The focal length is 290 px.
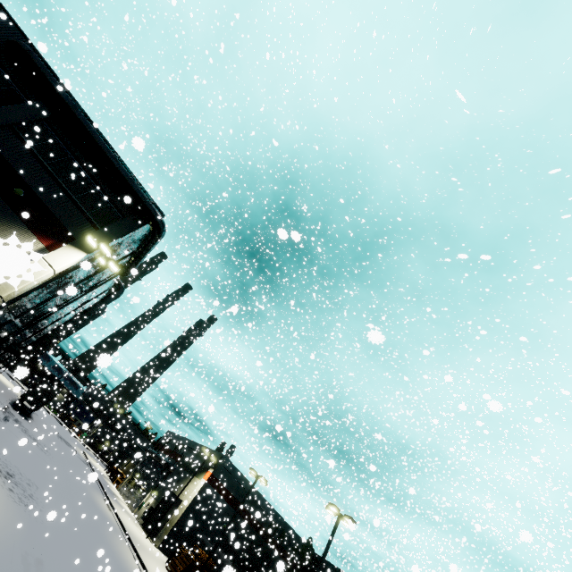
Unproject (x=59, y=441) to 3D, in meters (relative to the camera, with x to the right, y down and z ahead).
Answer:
(-32.78, 22.56, 41.38)

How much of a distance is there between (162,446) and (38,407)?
2244 cm

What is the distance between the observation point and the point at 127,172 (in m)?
18.4

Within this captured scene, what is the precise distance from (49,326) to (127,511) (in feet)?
81.4

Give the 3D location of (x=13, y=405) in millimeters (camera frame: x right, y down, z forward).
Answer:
(-34494, 15123, 36250)

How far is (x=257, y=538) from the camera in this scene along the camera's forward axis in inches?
1500

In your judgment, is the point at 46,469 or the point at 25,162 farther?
the point at 46,469

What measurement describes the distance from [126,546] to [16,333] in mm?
20482

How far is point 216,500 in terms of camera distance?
119 feet

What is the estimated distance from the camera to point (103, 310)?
46594 mm

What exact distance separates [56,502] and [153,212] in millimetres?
19787

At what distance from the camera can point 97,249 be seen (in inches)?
687

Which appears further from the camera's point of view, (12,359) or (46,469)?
(12,359)

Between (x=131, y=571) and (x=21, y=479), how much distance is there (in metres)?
9.57

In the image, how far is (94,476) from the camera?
3.30m

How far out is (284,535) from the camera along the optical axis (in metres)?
40.7

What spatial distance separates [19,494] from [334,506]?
18748 millimetres

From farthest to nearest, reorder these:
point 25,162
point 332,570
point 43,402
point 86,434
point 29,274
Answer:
point 86,434 > point 332,570 > point 43,402 > point 25,162 > point 29,274

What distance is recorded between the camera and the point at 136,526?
31906mm

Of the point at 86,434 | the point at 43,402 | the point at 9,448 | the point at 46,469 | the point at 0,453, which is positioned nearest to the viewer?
the point at 0,453

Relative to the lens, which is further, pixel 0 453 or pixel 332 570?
pixel 332 570

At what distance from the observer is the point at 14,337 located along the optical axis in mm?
25938

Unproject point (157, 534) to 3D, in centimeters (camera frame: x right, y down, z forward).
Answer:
(-1478, 2869, 3297)
